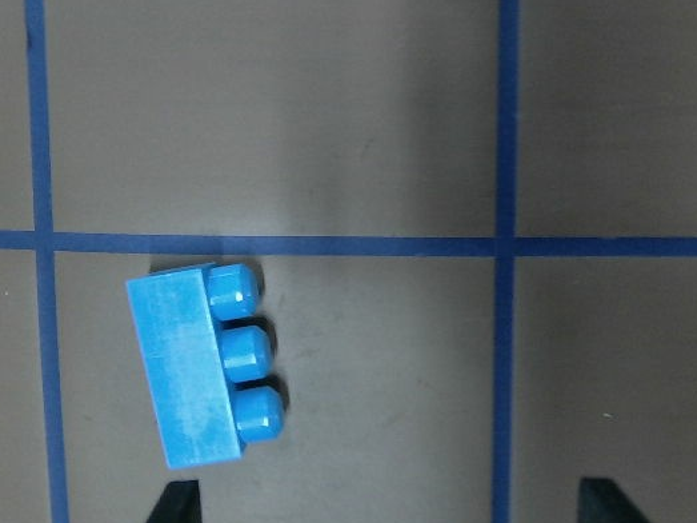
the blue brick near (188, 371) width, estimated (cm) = 6
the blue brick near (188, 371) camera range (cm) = 29
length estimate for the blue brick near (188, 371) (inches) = 4
